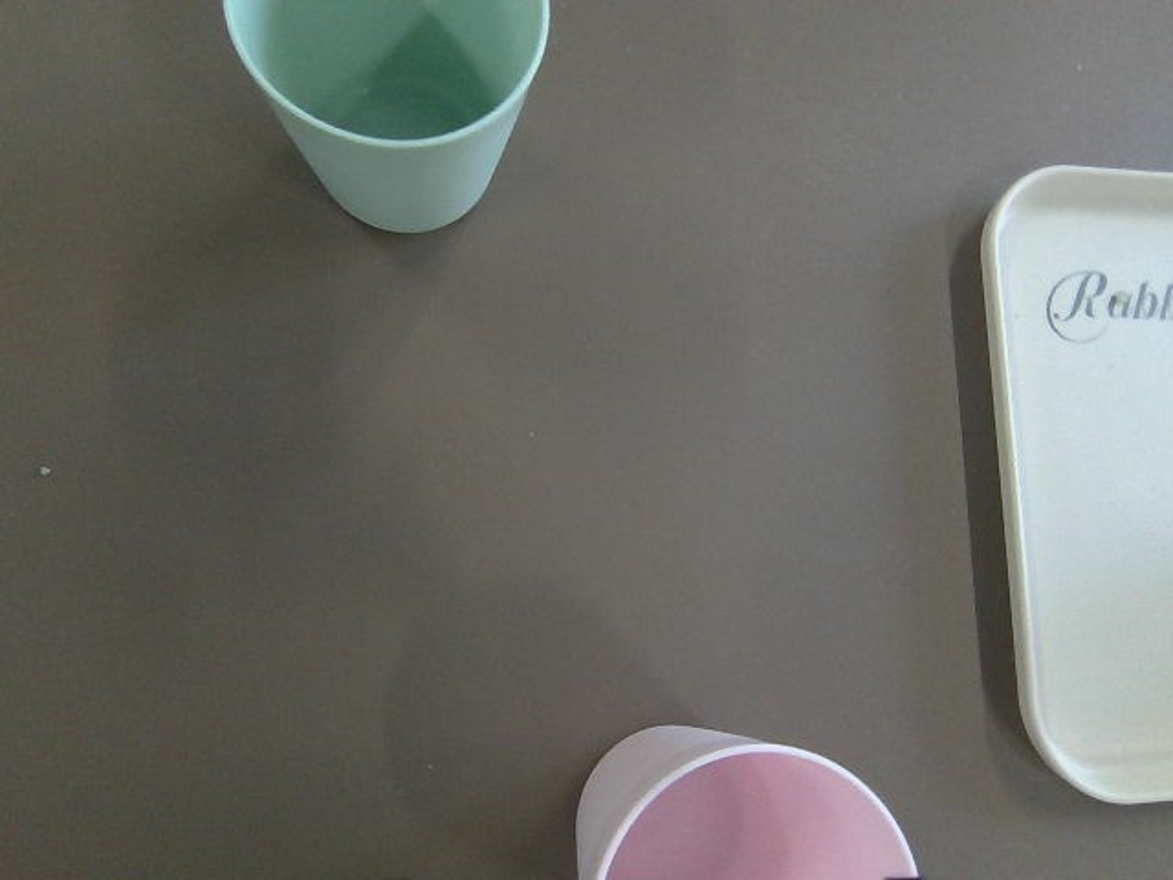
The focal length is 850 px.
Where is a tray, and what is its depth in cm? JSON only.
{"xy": [1076, 246], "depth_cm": 31.5}
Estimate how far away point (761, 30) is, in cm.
30.9
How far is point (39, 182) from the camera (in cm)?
26.1
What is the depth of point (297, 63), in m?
0.250
